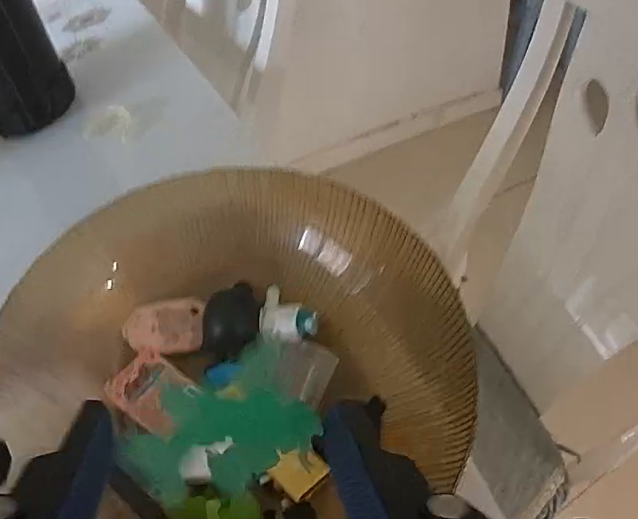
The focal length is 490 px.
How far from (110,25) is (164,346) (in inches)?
22.55

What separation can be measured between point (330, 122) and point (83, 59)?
851 mm

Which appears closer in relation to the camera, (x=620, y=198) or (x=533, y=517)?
(x=620, y=198)

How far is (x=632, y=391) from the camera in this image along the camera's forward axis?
874mm

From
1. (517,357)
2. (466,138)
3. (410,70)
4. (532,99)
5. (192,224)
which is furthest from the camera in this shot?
(466,138)

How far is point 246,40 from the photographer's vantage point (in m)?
0.596

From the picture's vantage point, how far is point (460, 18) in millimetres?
1292

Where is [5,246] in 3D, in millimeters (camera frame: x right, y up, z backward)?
(-276, 15, -373)

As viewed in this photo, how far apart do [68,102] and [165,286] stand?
0.323m

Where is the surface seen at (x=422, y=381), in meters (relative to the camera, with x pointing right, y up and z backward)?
(0.055, -0.062, -0.245)

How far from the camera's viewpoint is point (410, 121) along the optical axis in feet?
4.909

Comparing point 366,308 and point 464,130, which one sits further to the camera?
point 464,130

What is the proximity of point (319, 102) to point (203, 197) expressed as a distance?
1.041m

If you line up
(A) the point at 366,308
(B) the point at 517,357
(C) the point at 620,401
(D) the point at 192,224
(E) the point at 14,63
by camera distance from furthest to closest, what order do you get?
1. (C) the point at 620,401
2. (B) the point at 517,357
3. (E) the point at 14,63
4. (D) the point at 192,224
5. (A) the point at 366,308

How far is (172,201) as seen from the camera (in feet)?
0.986

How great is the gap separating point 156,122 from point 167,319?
246 mm

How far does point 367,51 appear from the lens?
122.4 cm

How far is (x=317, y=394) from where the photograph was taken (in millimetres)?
264

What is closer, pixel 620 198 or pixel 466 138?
pixel 620 198

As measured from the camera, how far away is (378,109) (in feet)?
4.580

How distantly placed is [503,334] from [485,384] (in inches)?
2.71

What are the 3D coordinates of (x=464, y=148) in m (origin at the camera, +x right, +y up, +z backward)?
(0.482, 0.356, -1.519)

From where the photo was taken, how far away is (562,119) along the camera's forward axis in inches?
18.00
